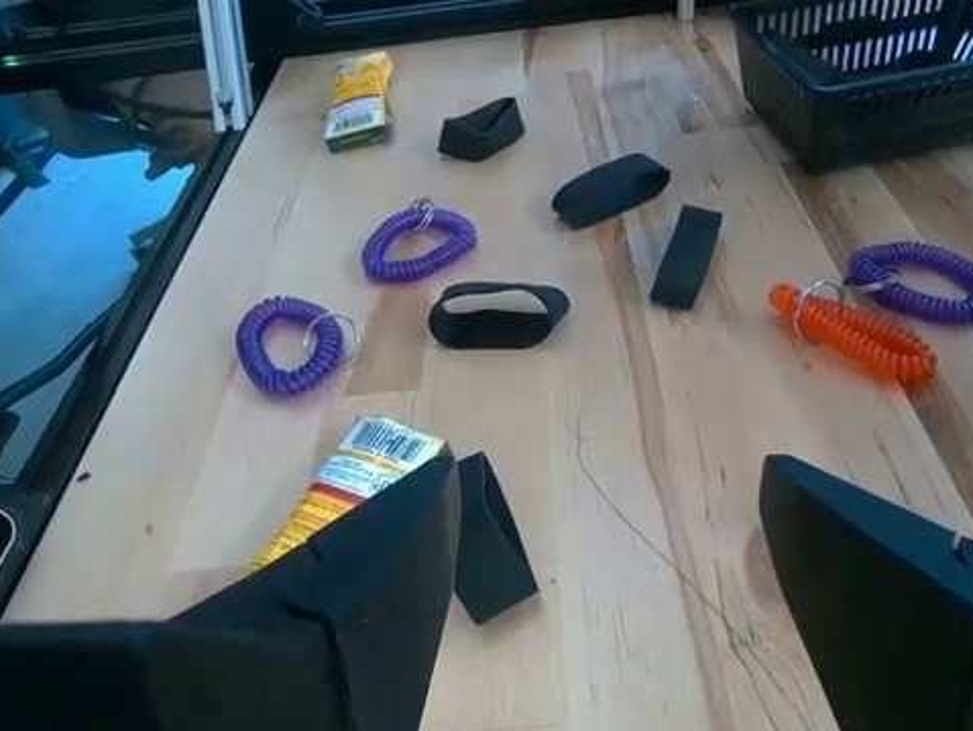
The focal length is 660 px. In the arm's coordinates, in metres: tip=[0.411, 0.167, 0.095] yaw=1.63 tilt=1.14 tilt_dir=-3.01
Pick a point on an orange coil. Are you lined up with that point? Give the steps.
Orange coil: at (862, 334)
Spot straight below the gripper: (654, 690)
Error right in the image ≈ 0.089 m
Error up in the image ≈ 0.120 m
Image right, in the arm's axes = (cos(yaw), sin(yaw)) = (cos(1.63), sin(1.63)) = (-0.059, 0.998)
Image up, in the arm's axes = (-sin(yaw), cos(yaw)) = (-0.998, -0.059)
Move = error right × image right + error up × image up = 0.089 × (-0.059, 0.998) + 0.120 × (-0.998, -0.059) = (-0.125, 0.082) m
Goal = tip + move = (0.411, 0.167) + (-0.125, 0.082) = (0.286, 0.249) m
Distance to move = √((-0.125)² + 0.082²) = 0.149 m
Lined up (within 0.02 m)? 0.149 ≥ 0.02, so no
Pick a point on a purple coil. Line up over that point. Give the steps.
Purple coil: at (876, 261)
Spot straight below the gripper: (654, 690)
Error right in the image ≈ 0.110 m
Error up in the image ≈ 0.167 m
Image right, in the arm's axes = (cos(yaw), sin(yaw)) = (cos(1.63), sin(1.63)) = (-0.059, 0.998)
Image up, in the arm's axes = (-sin(yaw), cos(yaw)) = (-0.998, -0.059)
Move = error right × image right + error up × image up = 0.110 × (-0.059, 0.998) + 0.167 × (-0.998, -0.059) = (-0.173, 0.100) m
Goal = tip + move = (0.411, 0.167) + (-0.173, 0.100) = (0.238, 0.267) m
Distance to move = √((-0.173)² + 0.100²) = 0.200 m
Lined up to begin with (within 0.02 m)? 0.200 ≥ 0.02, so no
